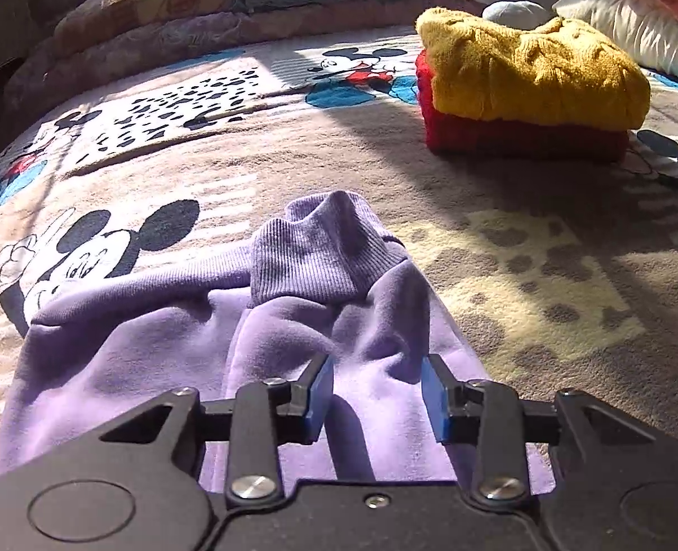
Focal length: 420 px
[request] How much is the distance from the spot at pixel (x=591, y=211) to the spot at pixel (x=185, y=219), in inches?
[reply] The distance is about 12.4 inches.
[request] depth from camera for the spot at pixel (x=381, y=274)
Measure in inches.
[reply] That's 8.1 inches.
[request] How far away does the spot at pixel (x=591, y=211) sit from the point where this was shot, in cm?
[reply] Estimated at 27.2 centimetres.
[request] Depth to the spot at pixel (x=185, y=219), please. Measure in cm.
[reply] It's about 31.9 centimetres away.
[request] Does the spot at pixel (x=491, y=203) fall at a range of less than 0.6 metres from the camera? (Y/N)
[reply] Y
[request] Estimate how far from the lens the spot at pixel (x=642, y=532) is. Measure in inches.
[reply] Roughly 1.5 inches.
